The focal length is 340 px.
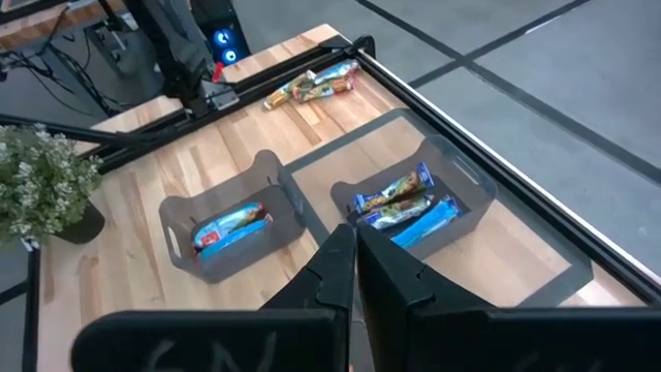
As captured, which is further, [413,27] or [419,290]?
[413,27]

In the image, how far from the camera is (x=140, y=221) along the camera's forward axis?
0.60 m

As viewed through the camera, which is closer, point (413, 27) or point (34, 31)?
point (34, 31)

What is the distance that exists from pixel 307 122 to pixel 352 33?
204.6cm

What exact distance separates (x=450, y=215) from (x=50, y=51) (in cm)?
165.0

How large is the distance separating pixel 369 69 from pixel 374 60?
0.03m

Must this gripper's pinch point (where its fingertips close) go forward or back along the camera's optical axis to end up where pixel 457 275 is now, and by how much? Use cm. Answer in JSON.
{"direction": "forward", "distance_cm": 34.9}

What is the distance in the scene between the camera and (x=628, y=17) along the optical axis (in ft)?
6.96

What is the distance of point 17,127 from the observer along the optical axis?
0.48m

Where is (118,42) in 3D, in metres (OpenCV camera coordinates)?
(-1.456, -0.969, 2.309)

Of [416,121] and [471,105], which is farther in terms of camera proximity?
[471,105]

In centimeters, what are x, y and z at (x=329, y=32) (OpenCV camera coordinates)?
(0.2, -39.6, 88.5)

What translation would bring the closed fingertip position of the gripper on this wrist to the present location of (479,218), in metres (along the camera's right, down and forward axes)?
(0.199, 0.031, 0.360)

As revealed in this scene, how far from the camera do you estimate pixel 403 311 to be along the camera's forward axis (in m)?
0.06

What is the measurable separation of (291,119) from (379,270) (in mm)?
650

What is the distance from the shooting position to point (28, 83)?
4.733 feet

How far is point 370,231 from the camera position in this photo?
9.9 centimetres

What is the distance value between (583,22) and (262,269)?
266.9cm

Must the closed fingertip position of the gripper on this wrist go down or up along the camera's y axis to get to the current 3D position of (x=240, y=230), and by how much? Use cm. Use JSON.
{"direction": "down", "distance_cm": 5.4}

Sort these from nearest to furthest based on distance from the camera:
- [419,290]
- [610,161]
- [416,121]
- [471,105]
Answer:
[419,290] → [416,121] → [610,161] → [471,105]

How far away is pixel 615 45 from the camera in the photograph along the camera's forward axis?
1.97m

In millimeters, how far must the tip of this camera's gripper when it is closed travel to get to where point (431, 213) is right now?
406

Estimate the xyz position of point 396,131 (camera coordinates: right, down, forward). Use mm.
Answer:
(126, -97, 635)

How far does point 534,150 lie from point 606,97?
22.56 inches

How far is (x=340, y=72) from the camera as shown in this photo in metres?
0.74

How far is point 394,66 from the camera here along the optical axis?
2.16 meters

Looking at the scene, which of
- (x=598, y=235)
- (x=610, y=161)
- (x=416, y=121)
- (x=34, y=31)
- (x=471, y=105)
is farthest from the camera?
(x=471, y=105)
